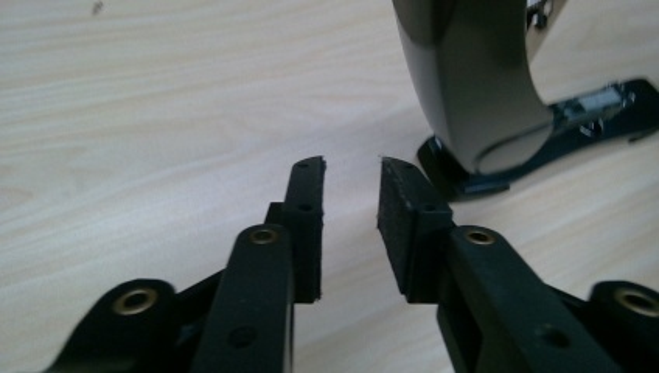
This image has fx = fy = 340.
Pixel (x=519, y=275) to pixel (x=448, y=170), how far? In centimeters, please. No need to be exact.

16 cm

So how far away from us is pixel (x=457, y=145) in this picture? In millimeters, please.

141 mm

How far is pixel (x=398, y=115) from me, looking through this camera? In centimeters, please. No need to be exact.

25 cm

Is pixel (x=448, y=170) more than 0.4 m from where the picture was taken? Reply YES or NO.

NO

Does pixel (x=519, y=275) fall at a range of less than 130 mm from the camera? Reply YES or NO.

YES

